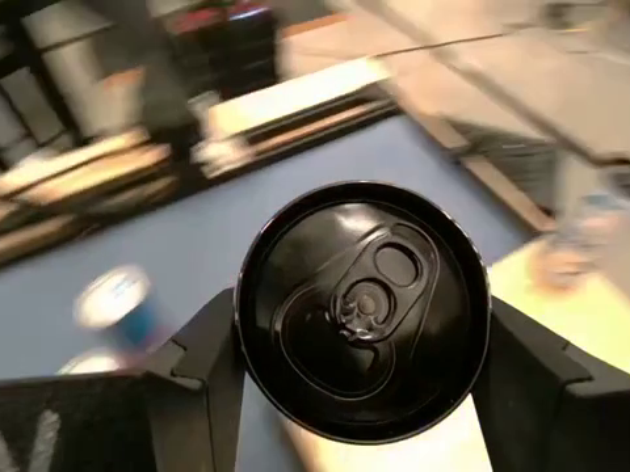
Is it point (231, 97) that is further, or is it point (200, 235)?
point (231, 97)

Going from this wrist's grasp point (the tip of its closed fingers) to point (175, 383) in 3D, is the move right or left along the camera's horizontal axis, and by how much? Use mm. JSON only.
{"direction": "left", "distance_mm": 30}

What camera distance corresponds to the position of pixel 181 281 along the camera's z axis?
1.811 feet

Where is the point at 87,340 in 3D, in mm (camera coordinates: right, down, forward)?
(-272, 125, 504)

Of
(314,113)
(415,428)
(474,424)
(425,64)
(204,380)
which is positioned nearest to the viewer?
(204,380)

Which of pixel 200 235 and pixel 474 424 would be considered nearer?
pixel 474 424

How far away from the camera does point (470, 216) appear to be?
614mm

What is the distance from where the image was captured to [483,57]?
2.335 meters

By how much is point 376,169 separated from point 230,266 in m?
0.278

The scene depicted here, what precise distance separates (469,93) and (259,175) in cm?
179.6

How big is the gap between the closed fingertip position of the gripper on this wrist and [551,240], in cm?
42.5

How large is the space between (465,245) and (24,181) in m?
0.745

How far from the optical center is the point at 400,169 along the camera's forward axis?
0.673 meters

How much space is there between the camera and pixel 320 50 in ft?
8.004

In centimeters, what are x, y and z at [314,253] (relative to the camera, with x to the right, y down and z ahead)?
(0.0, 0.4, 9.2)

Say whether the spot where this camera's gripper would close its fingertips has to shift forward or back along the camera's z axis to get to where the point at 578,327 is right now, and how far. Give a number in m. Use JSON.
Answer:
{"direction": "forward", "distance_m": 0.346}

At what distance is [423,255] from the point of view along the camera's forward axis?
92mm

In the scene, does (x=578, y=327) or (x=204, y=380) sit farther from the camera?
(x=578, y=327)

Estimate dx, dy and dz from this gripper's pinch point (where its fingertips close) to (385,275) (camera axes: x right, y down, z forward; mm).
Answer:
(3, -11, -19)

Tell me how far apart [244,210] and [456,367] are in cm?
55.7

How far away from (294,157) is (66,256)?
363mm

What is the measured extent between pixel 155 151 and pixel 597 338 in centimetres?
64.8

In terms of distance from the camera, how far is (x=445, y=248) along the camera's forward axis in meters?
0.093

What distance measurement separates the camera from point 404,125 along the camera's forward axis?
2.418 ft

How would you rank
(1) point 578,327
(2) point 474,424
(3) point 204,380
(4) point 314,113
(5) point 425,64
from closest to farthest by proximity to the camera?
1. (3) point 204,380
2. (2) point 474,424
3. (1) point 578,327
4. (4) point 314,113
5. (5) point 425,64

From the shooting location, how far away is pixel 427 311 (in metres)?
0.089

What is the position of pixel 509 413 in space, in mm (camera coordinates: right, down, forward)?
(36, 33, 77)
